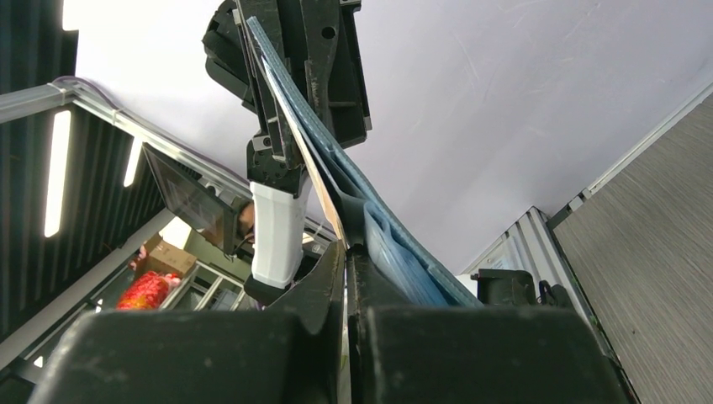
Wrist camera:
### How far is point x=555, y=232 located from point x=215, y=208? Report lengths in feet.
About 2.0 feet

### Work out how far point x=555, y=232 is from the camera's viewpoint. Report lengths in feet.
About 2.0 feet

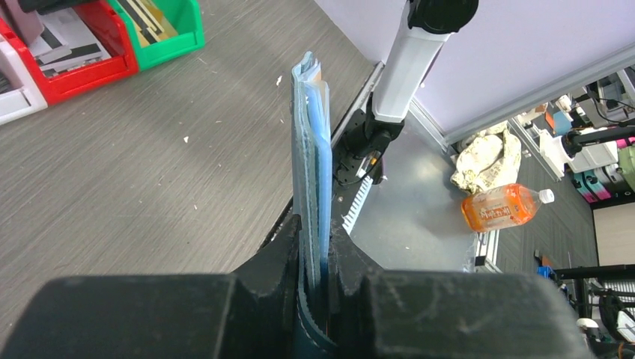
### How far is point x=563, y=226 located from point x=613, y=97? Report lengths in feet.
About 11.9 feet

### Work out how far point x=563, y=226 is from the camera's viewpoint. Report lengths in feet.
About 12.1 feet

